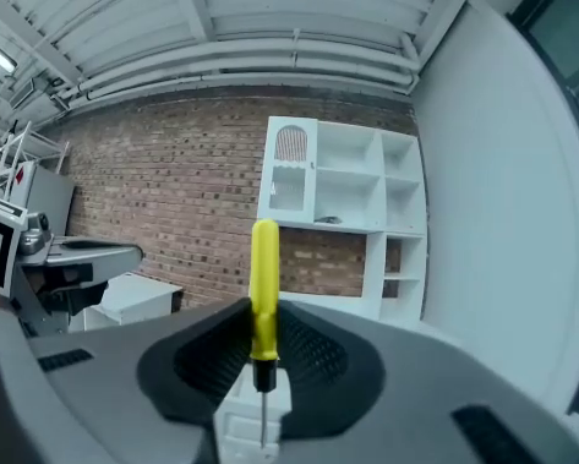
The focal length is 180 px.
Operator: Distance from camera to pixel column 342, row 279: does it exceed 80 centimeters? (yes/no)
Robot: Yes
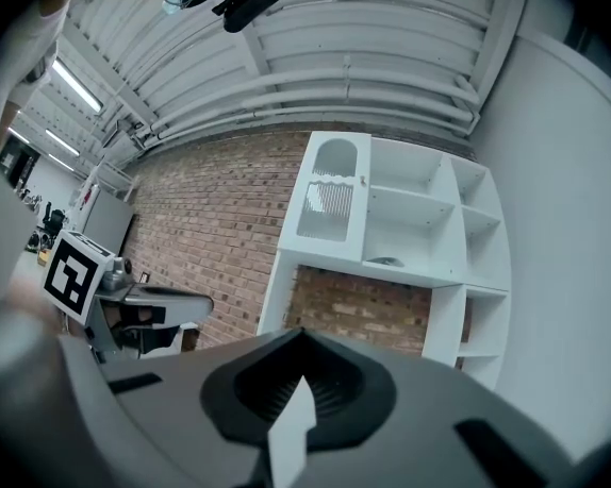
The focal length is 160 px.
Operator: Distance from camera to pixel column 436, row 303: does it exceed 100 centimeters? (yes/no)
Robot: No
